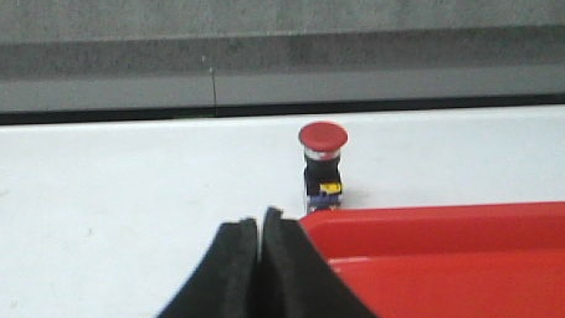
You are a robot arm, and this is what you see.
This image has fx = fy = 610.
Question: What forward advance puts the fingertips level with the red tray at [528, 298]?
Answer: 256 mm

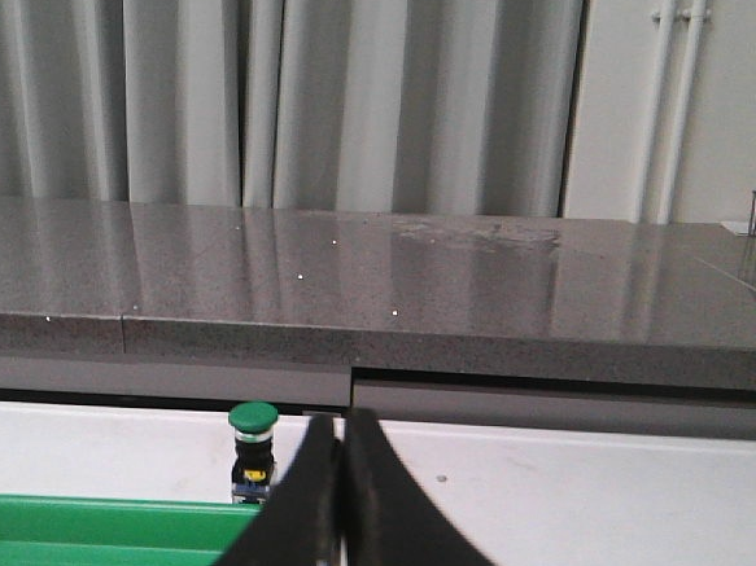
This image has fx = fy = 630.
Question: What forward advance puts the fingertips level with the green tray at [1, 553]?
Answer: 257 mm

